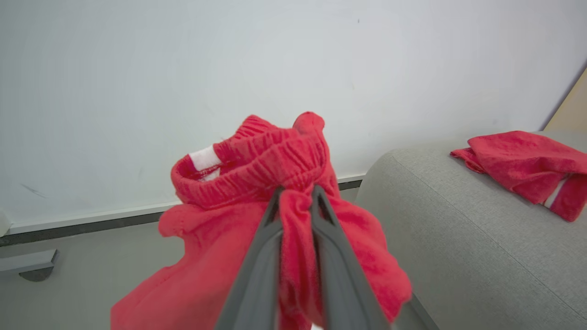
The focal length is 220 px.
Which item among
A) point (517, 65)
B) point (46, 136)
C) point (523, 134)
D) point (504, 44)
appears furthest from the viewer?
point (517, 65)

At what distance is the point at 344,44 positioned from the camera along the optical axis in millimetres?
614

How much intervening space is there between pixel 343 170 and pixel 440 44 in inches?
20.93

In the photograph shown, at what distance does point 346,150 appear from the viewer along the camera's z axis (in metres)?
0.845

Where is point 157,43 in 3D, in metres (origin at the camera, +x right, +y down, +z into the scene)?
(-0.298, -0.288, 0.476)

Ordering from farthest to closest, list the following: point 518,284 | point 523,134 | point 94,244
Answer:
point 94,244
point 523,134
point 518,284

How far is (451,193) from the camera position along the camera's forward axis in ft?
1.489

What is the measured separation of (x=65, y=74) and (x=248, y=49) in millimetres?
398

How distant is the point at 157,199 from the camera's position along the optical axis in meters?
0.696

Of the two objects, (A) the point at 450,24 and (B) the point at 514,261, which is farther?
(A) the point at 450,24

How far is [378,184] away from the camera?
593 mm

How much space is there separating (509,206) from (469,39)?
0.644m

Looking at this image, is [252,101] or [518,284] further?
[252,101]

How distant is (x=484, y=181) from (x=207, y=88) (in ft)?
2.208

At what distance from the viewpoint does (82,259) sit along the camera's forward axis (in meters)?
0.599

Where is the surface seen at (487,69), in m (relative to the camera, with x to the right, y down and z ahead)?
(0.753, -0.410, 0.838)

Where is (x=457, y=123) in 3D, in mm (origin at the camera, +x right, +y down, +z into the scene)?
(723, -225, 971)

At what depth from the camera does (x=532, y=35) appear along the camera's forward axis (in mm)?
809

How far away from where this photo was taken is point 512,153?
17.07 inches

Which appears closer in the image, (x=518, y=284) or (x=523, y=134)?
(x=518, y=284)

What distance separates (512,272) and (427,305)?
0.199 m

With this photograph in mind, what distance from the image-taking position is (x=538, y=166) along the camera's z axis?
0.384 metres

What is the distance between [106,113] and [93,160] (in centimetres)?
14.0
